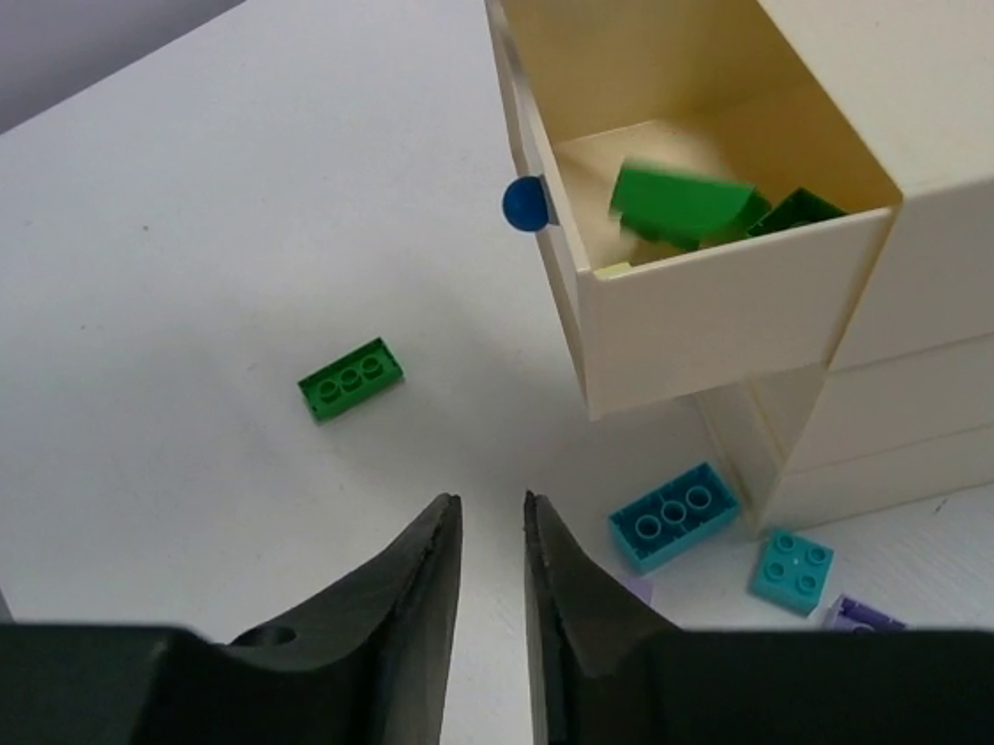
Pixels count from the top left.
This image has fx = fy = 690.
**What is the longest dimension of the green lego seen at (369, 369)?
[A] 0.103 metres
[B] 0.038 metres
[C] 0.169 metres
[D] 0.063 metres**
D

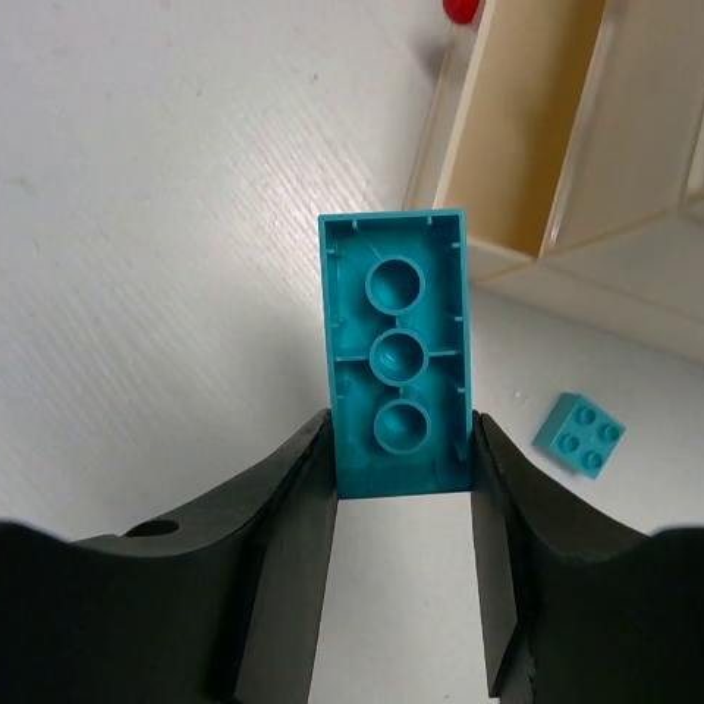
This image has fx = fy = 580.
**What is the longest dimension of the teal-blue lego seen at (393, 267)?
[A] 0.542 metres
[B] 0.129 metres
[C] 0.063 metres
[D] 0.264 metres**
C

